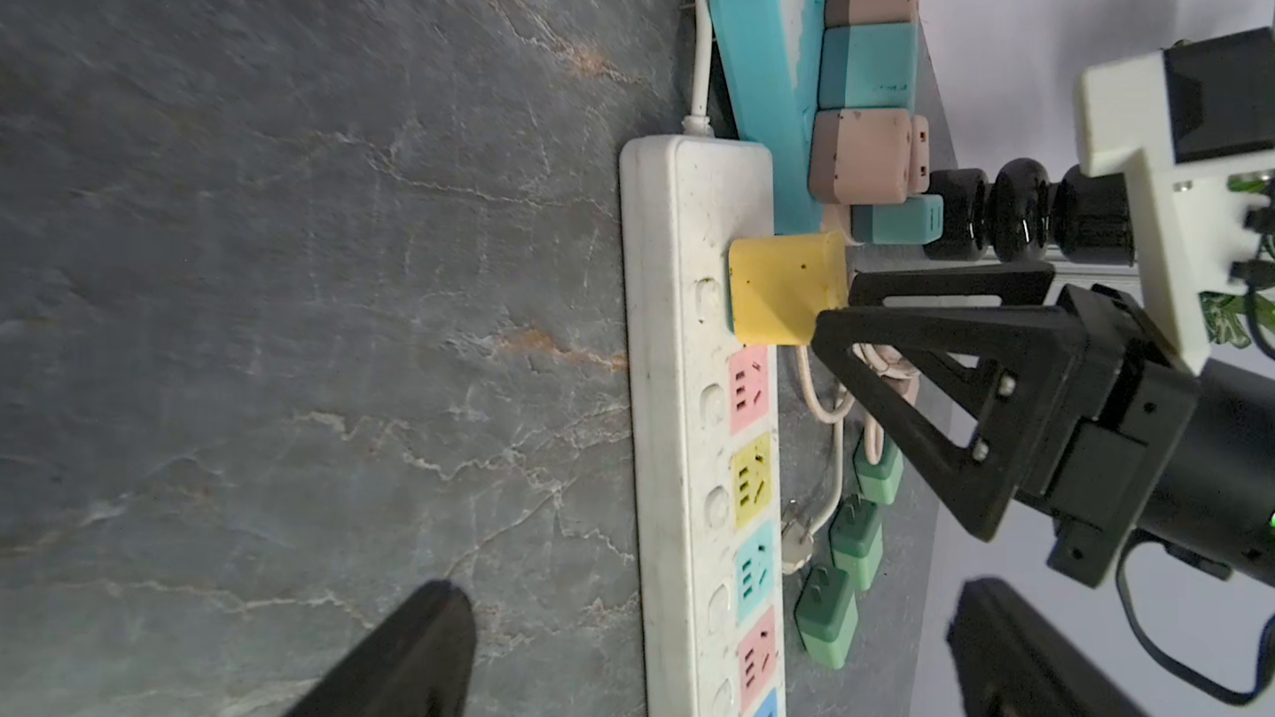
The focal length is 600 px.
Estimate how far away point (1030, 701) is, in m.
0.070
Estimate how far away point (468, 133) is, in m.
0.184
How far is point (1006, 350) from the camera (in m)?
0.170
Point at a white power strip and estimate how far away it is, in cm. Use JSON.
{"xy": [692, 182], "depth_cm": 22.9}
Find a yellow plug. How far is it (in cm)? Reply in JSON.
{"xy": [786, 271], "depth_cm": 23.5}
